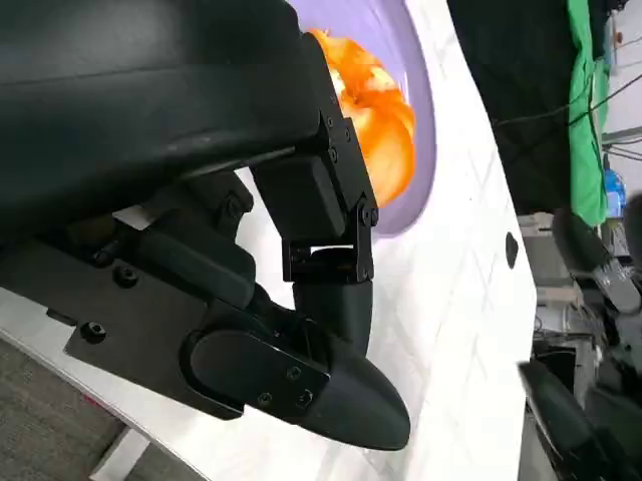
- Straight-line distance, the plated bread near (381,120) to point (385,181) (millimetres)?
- 36 mm
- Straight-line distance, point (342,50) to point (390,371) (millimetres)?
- 230 mm
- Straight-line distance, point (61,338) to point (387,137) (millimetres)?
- 184 mm
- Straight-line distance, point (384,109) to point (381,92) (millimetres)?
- 10 mm
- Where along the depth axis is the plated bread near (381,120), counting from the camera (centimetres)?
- 22.8 cm
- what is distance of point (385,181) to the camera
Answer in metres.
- 0.241 m
